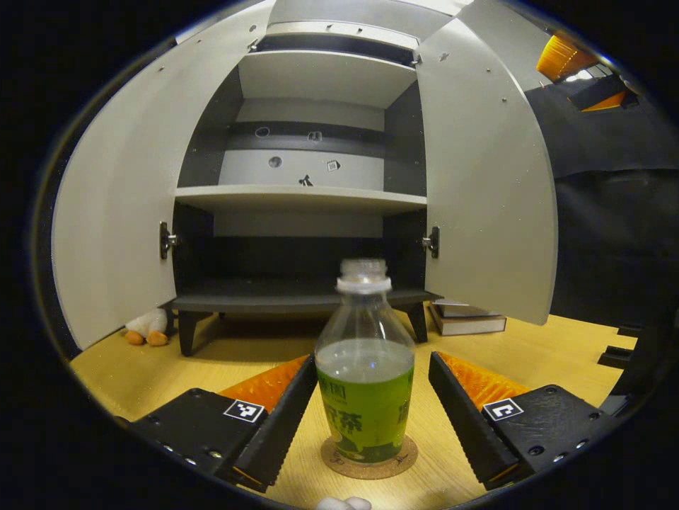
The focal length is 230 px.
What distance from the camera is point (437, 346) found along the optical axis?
0.397 metres

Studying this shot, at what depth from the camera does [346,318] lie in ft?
0.388

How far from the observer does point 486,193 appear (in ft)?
0.823

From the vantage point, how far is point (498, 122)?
7.90 inches

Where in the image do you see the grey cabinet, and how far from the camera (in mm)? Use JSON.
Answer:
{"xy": [303, 197], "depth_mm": 358}

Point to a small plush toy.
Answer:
(146,326)

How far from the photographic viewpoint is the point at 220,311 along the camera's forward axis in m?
0.312

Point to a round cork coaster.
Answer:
[373,470]

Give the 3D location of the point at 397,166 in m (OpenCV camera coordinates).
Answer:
(0.146, -0.270, 0.545)

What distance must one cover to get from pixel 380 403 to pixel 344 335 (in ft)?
0.163

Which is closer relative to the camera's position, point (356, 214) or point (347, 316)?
point (347, 316)

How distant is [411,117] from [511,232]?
0.424m

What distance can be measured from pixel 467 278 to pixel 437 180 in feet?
0.673

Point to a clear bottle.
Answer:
(364, 382)

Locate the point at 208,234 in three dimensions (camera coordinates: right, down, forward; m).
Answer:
(-0.326, -0.058, 0.490)

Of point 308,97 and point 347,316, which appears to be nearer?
point 347,316

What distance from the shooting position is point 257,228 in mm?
551

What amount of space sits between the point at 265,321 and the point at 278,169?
458mm

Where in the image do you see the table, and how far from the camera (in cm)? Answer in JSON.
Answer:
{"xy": [544, 353], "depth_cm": 27.2}

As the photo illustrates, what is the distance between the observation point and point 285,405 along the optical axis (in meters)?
0.087

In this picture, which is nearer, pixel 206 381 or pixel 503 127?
pixel 503 127

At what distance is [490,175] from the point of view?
239 millimetres
